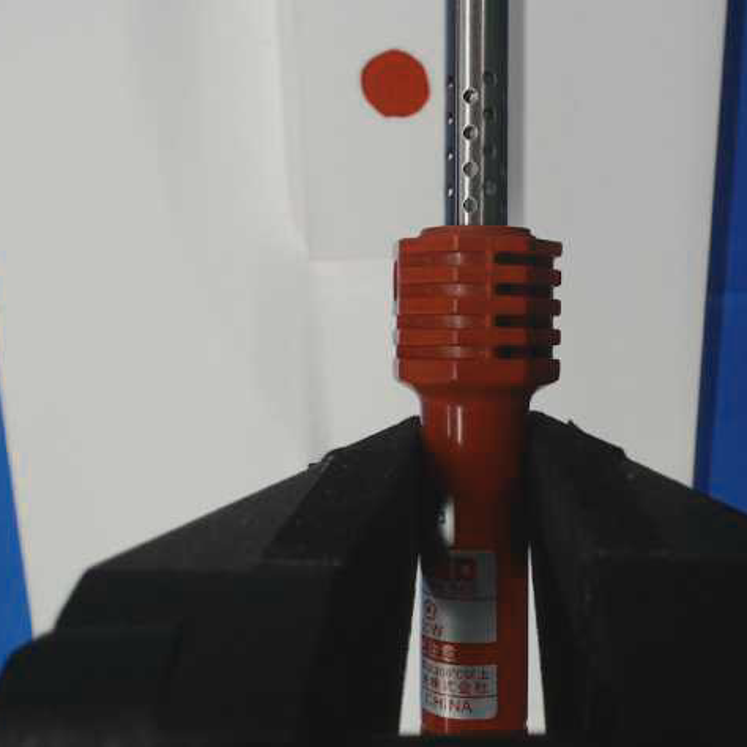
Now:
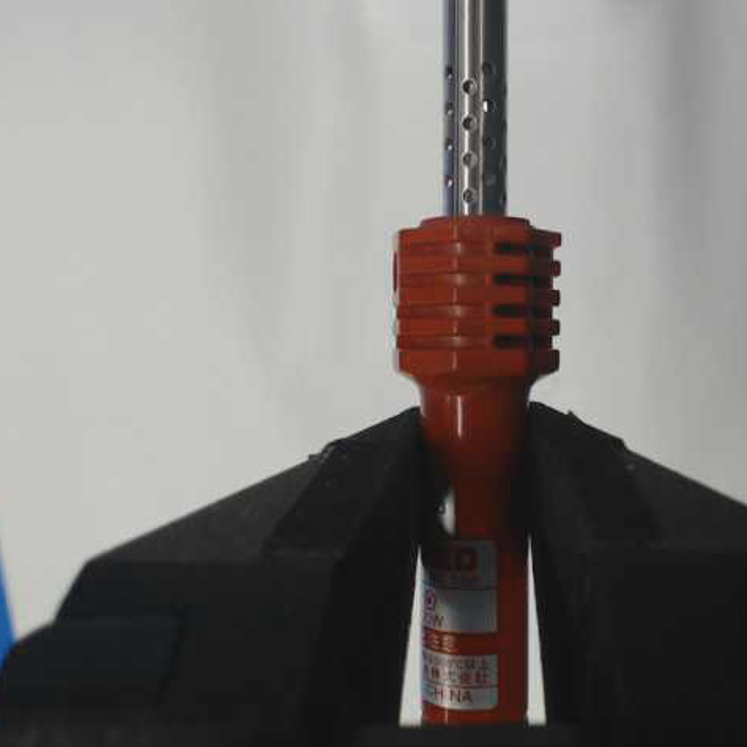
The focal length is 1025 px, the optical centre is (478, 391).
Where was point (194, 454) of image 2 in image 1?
hidden
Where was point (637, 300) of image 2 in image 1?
hidden
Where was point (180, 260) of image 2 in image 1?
[192, 434]
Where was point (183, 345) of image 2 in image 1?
[193, 498]
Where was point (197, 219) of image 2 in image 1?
[205, 404]
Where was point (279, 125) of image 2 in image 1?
[266, 335]
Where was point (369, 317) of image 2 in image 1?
hidden
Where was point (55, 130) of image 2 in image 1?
[102, 343]
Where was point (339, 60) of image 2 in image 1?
[309, 288]
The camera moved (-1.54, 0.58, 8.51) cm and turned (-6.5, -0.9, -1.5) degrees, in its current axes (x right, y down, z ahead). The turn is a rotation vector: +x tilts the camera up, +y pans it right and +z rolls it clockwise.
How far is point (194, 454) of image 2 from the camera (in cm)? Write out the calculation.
In image 1: hidden, so can't triangulate
Depth by eye ≈ 27.1 cm
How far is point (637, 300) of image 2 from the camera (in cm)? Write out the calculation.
In image 1: hidden, so can't triangulate
Depth by eye ≈ 27.0 cm
